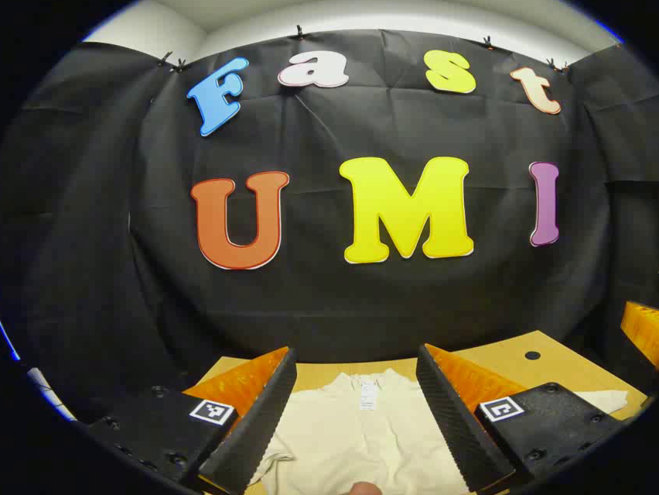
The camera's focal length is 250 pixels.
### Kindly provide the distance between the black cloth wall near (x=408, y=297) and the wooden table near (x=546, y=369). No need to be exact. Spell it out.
four hundred seventy-one millimetres

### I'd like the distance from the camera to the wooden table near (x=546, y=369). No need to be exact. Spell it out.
three hundred seventy-seven millimetres

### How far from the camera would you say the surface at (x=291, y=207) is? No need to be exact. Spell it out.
six hundred thirty-two millimetres

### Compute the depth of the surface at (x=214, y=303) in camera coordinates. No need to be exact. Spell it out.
six hundred seventy-nine millimetres

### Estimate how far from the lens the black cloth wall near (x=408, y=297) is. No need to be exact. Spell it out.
six hundred seven millimetres

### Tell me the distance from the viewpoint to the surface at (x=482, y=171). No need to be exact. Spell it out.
five hundred forty-nine millimetres

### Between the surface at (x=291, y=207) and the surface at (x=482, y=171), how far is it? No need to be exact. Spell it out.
five hundred twenty-seven millimetres

